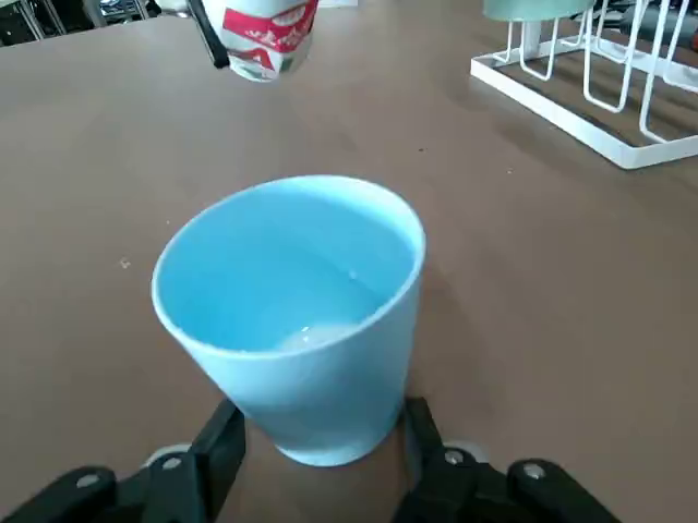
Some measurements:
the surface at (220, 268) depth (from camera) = 0.142 metres.
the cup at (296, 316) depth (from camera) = 0.175 metres.
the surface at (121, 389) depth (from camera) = 0.190 metres.
